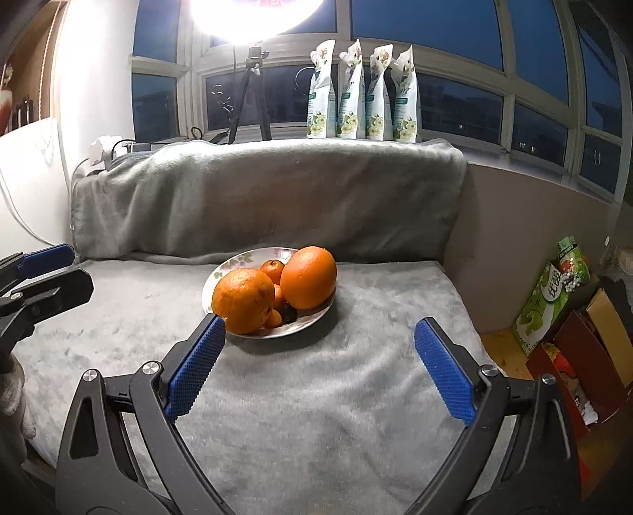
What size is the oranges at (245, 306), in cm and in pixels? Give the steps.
Real size ≈ 6.8 cm
Edges: (243, 267), (248, 334)
Size in pixels = √((248 − 243)² + (334 − 267)²) = 67 px
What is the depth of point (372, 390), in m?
0.205
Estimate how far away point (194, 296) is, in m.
0.331
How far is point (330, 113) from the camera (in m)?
0.442
